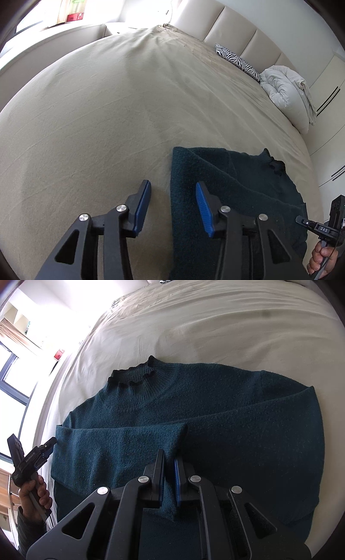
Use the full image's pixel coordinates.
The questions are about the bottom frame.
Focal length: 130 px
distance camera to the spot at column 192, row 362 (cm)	17.8
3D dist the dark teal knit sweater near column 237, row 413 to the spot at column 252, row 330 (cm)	16.5
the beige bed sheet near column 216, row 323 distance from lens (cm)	19.3
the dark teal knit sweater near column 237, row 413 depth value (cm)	12.7
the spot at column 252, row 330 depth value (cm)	15.6
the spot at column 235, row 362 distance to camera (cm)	15.0
